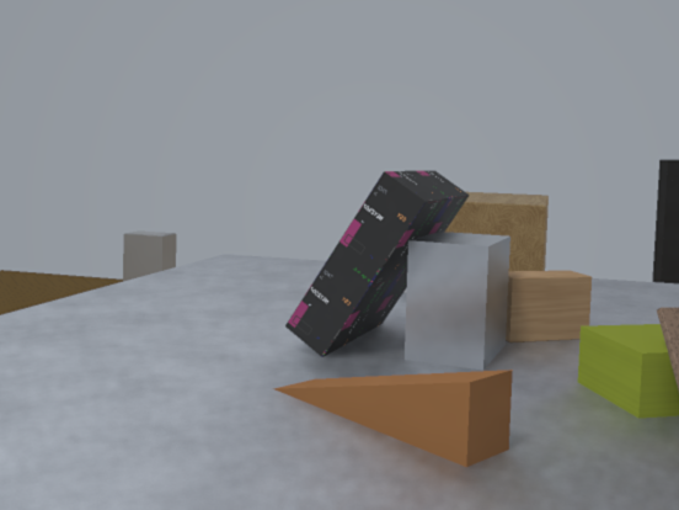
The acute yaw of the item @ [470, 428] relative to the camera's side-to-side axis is 49°.
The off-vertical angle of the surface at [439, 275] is 0°.
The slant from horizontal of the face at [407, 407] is 90°.
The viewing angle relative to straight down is 83°.
